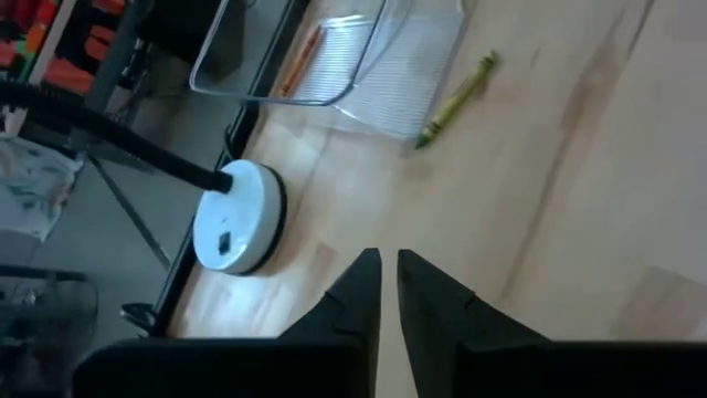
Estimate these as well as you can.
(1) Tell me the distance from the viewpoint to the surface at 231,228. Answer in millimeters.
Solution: 369 millimeters
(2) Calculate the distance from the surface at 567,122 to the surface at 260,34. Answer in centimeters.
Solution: 37.4 centimeters
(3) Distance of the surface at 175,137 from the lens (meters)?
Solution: 2.572 meters
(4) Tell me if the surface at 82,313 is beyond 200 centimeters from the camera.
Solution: Yes
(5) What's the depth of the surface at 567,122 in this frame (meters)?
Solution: 0.227 meters
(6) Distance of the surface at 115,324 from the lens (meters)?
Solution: 2.537 meters
